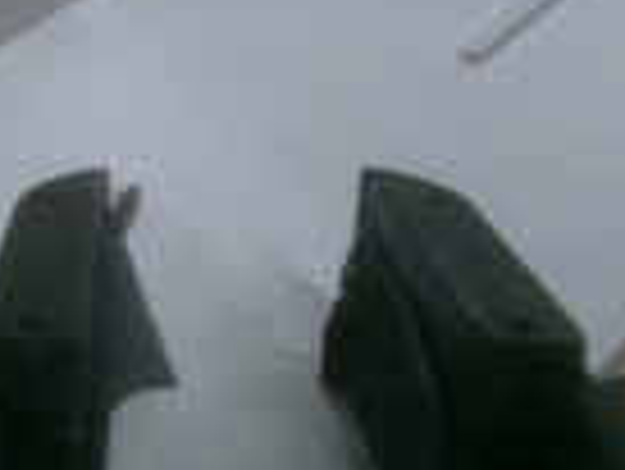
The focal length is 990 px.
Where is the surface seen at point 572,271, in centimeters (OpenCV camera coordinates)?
(3.0, 0.4, 12.5)

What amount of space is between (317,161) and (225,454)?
0.041 metres

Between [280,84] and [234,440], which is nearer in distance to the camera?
[234,440]

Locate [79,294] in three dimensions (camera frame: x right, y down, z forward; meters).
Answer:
(-0.018, 0.005, 0.076)

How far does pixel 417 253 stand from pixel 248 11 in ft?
0.226

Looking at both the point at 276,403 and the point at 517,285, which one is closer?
the point at 517,285

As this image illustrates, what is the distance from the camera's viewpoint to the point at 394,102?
0.136 metres

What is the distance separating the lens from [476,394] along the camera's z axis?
7.4cm

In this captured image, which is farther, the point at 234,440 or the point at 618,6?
the point at 618,6

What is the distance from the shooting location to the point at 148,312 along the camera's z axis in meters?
0.114

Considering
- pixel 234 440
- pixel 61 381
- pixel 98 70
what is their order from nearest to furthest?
1. pixel 61 381
2. pixel 234 440
3. pixel 98 70

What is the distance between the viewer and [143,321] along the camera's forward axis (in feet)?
0.371

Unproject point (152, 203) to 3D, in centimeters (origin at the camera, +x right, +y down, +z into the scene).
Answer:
(-2.0, -0.4, 12.2)

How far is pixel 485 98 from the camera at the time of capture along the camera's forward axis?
138 mm

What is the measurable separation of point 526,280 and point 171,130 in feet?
0.201

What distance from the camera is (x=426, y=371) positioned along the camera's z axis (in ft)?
0.260

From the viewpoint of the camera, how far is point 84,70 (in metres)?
0.133

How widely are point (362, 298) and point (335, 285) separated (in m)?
0.028

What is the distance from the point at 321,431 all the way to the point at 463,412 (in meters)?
0.036

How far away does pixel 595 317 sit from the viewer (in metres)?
0.121

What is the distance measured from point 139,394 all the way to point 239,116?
0.137 feet

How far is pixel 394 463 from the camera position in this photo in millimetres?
87

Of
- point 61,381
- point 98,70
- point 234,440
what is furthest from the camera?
point 98,70
